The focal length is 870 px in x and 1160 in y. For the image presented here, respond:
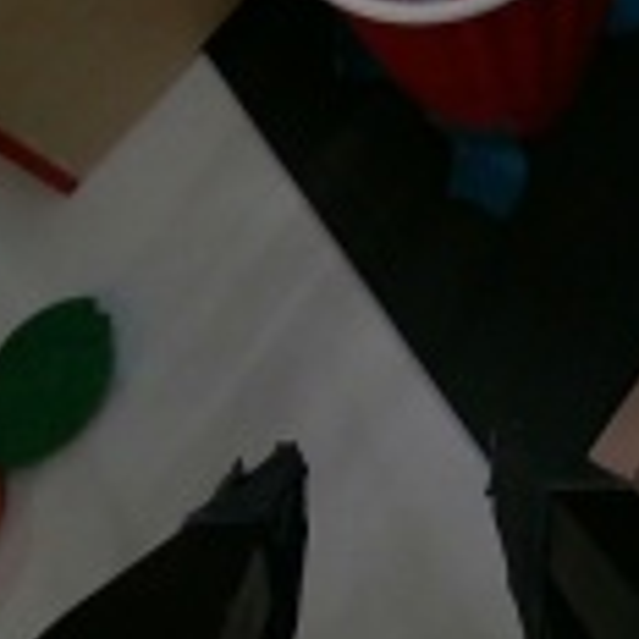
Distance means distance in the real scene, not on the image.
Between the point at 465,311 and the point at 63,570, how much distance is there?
15.9 cm

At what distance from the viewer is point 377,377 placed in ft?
0.938

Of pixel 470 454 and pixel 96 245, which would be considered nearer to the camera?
pixel 470 454

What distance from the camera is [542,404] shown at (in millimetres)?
267

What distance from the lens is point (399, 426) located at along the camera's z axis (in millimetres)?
281

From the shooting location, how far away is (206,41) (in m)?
0.326

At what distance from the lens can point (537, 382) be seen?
26.9 centimetres

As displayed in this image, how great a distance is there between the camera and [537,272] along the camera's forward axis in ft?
0.904

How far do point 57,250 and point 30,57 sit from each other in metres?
0.072

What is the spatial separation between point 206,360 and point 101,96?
0.078 m

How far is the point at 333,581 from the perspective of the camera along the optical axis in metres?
0.279

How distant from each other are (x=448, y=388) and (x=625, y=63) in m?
0.098

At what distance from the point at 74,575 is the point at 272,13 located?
0.168 metres

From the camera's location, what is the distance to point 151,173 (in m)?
0.326

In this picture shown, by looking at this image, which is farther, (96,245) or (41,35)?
(96,245)

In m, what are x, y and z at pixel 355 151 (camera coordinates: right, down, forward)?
(0.013, -0.043, 0.303)

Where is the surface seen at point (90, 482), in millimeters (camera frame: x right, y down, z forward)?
(-82, 44, 314)

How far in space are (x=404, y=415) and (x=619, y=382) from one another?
2.67 inches

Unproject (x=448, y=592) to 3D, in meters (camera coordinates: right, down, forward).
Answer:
(0.041, 0.064, 0.267)

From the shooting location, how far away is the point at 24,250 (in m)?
0.340
